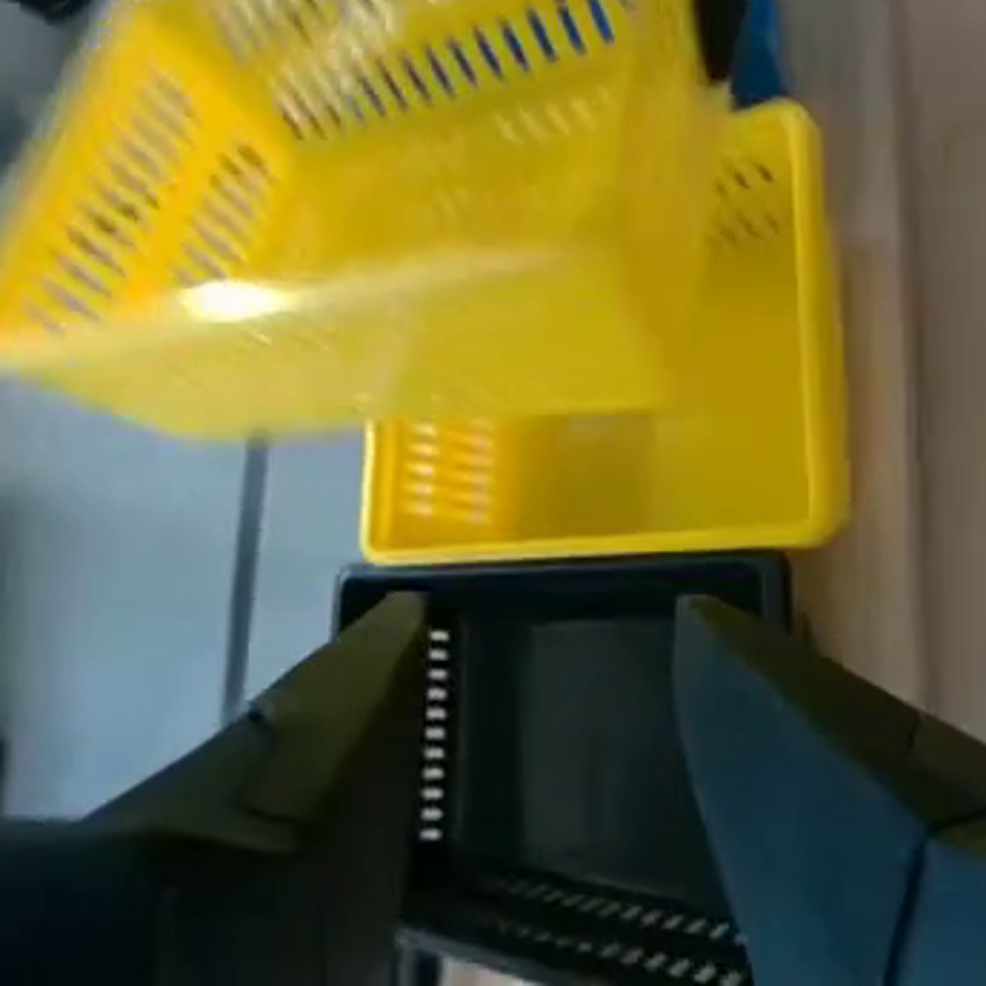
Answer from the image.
Query: how far is the yellow basket seen at (x=715, y=472) away from the gripper tips
Result: 22 centimetres.
Query: Is the black basket seen at (x=564, y=890) less than 35 centimetres away from the gripper tips or not? True or false?
Result: True.
